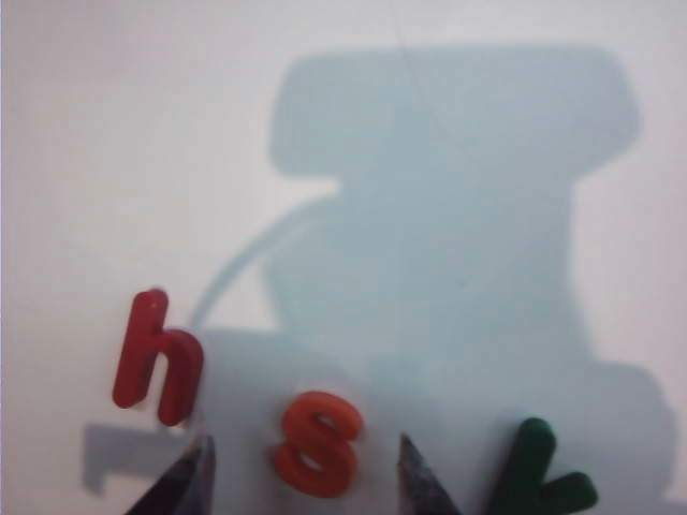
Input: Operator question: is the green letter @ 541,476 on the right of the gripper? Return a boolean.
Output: True
